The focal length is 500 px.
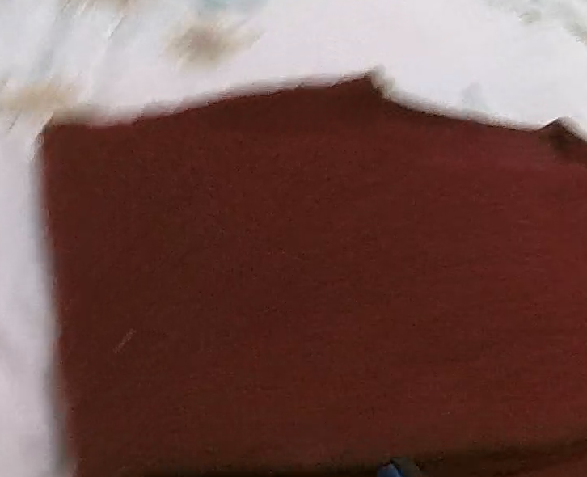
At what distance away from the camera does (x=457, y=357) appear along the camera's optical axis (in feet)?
0.554

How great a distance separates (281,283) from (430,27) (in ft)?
0.955

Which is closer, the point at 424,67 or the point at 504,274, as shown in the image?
the point at 504,274

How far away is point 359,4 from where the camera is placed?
0.356m

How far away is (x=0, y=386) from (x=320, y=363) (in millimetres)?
113

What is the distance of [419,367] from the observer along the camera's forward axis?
0.534ft

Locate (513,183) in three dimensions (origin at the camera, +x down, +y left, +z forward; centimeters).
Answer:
(-2.9, -11.0, 22.9)

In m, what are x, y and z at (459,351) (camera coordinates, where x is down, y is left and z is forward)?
(0.038, -0.062, 0.170)

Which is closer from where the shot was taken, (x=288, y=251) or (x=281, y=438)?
(x=281, y=438)

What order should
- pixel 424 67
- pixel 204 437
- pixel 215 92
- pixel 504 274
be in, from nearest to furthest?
1. pixel 204 437
2. pixel 504 274
3. pixel 215 92
4. pixel 424 67

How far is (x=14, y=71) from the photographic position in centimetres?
23.8

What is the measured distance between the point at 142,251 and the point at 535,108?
311 mm

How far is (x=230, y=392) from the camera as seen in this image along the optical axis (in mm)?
143

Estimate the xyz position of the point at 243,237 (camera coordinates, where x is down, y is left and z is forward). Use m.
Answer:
(0.000, 0.017, 0.174)

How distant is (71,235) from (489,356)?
15.6 cm

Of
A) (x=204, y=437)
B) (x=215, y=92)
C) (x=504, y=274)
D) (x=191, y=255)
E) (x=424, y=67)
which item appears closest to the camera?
(x=204, y=437)

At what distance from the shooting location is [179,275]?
15.9 centimetres

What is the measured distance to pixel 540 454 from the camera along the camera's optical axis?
16.0 cm

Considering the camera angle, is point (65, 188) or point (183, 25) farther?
point (183, 25)

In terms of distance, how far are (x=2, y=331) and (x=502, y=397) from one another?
18.8cm

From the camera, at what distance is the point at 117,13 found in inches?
11.32

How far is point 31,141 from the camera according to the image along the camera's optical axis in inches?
8.32

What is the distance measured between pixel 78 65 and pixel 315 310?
19.4 cm
